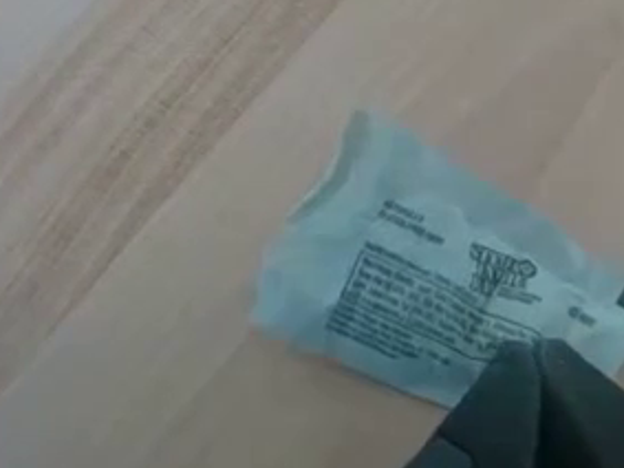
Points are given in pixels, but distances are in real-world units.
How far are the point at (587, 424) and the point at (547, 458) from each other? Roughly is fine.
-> 1 centimeter.
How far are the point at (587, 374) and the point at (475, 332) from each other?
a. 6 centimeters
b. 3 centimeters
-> b
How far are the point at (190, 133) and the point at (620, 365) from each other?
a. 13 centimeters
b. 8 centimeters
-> b
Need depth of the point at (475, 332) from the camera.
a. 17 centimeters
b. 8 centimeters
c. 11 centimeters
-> c
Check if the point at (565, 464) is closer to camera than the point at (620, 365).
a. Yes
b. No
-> a
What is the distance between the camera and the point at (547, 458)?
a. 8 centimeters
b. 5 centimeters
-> a
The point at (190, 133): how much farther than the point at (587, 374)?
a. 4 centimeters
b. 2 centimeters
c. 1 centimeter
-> a
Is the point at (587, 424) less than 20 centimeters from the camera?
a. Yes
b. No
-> a
